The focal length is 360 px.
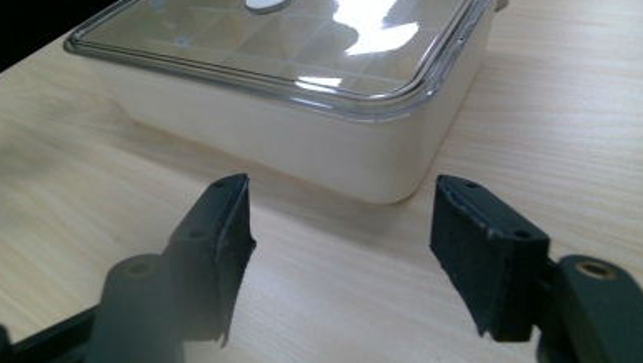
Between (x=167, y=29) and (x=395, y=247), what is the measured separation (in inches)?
11.60

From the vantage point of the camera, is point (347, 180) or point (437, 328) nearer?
point (437, 328)

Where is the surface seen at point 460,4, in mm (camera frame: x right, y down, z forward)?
(77, -98, 200)

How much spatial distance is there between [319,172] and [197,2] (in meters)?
0.255

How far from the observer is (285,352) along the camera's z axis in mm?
179

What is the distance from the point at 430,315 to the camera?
179 mm

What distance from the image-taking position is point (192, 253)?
0.229 feet

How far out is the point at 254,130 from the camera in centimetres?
22.3

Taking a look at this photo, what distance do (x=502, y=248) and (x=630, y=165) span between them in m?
0.205

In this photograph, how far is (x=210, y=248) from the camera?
0.070 meters

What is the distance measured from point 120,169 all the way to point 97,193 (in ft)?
0.089

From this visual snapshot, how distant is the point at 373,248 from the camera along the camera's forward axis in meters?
0.208

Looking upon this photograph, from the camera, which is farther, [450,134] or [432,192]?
[450,134]

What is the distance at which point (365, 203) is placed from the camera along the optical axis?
229 millimetres

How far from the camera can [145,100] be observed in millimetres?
271

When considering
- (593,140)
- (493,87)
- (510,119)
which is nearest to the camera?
(593,140)

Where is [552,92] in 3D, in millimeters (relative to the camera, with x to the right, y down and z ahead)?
(166, -64, 265)
